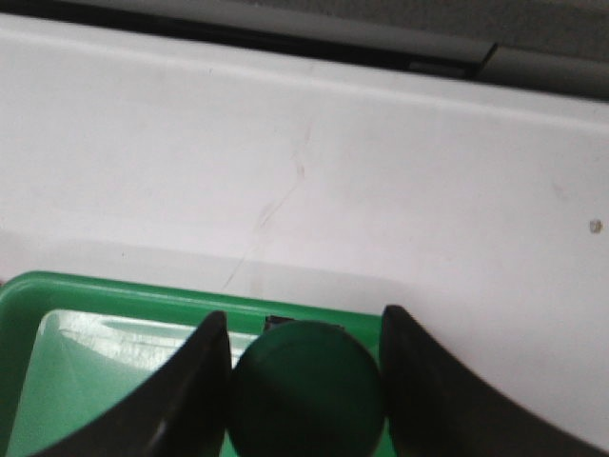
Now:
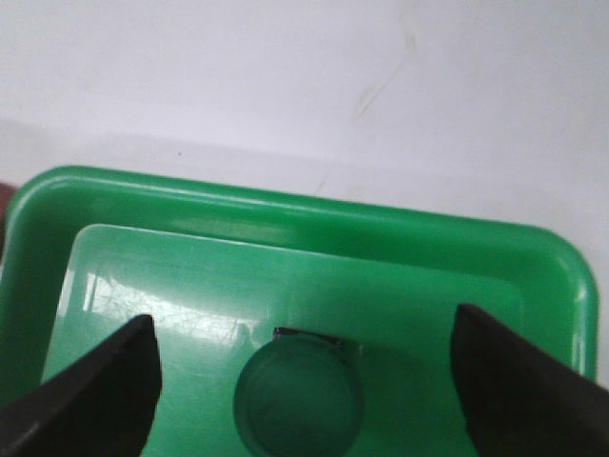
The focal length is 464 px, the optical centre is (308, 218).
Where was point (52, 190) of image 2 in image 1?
[23, 291]
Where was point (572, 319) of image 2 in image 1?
hidden
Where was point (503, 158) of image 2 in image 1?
[369, 257]
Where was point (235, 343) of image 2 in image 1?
hidden
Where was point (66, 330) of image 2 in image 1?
[33, 392]
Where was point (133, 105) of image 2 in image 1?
[89, 215]
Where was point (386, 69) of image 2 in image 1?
[285, 187]
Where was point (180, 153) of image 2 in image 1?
[123, 253]
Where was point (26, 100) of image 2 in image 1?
[5, 211]
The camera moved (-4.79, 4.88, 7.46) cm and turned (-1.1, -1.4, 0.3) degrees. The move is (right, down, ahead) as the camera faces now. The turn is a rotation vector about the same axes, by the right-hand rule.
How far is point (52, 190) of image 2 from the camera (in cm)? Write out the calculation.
Match in image 1: (23, 291)
Lens distortion: small
Without the rotation = (23, 291) rotated by (1.1, 1.4, -0.3) degrees = (40, 282)
Parallax in y = 282 - 190 = 92 px
Pixels from centre = 282 - 218 = 64 px
Depth = (focal length * move down - pixels from centre * move ahead) / parallax = (464 * 4.88 - 64 * 7.46) / 92 = (2264.32 - 477.44) / 92 = 1786.88 / 92 = 19.4 cm
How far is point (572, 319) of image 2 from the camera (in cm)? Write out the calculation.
Match in image 1: hidden, so can't triangulate
Estimated depth: about 18.9 cm
